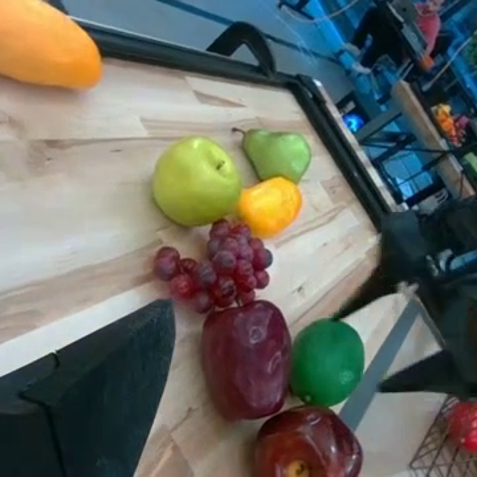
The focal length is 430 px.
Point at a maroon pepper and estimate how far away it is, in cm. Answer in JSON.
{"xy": [247, 358], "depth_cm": 29.8}
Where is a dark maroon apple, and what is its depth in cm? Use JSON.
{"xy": [308, 444], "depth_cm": 28.9}
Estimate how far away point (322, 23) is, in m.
4.16
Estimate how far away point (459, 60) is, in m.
3.71
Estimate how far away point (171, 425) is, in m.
0.29
